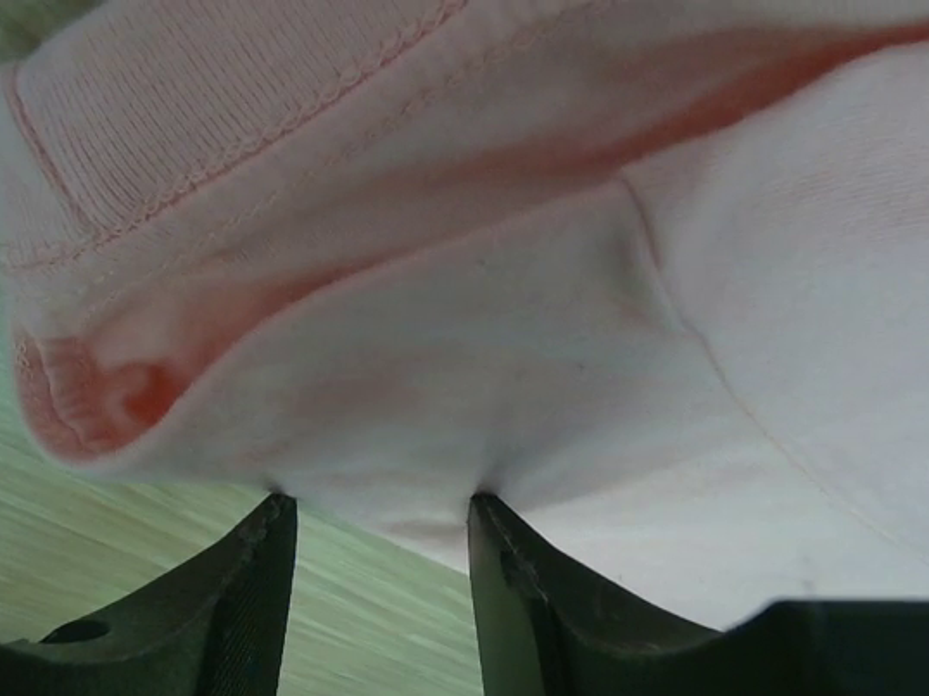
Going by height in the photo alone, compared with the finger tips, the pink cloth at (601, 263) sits higher.
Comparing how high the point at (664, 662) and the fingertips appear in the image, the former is lower.
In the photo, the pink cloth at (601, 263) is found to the right of the gripper.
